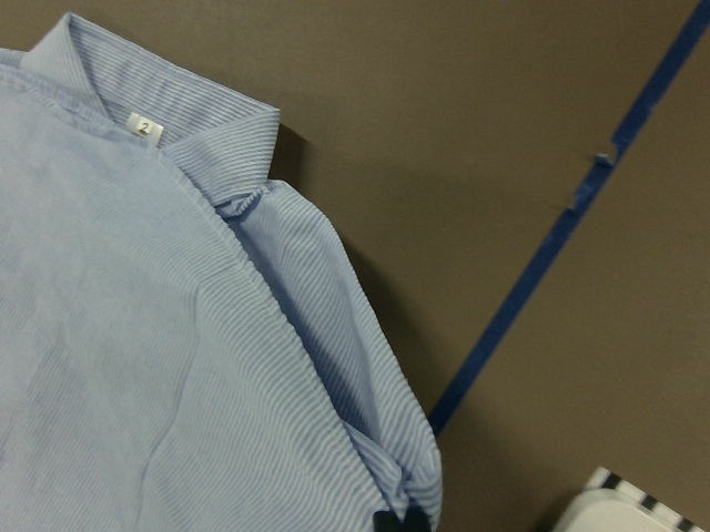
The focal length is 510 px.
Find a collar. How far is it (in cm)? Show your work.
Position in the image: (220, 132)
Endpoints: (57, 24), (268, 173)
Size in the image = sqrt((268 - 57)^2 + (173 - 24)^2) = 258 px
True size: about 14.5 cm
Depth = focal length * true size / size in the image = 510 * 14.5 / 258 = 28.7 cm
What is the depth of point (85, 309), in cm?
28.1
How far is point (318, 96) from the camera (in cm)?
29.3
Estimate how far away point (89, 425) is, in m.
0.281
